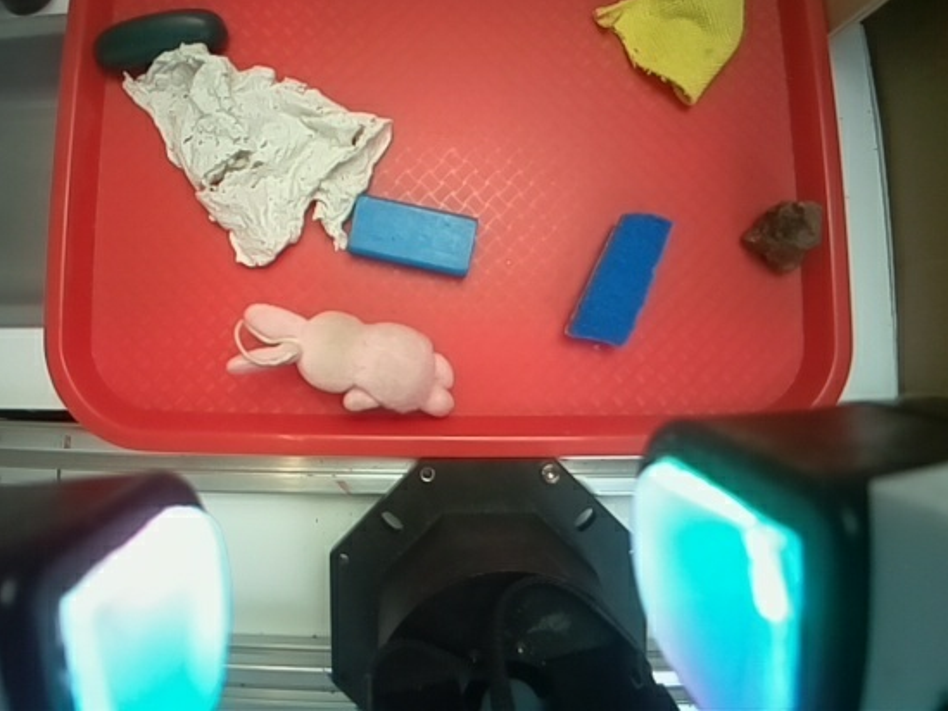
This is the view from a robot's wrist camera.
Is the rock at (784, 235) small enough across to fit a 60 millimeters opening? (yes/no) -> Yes.
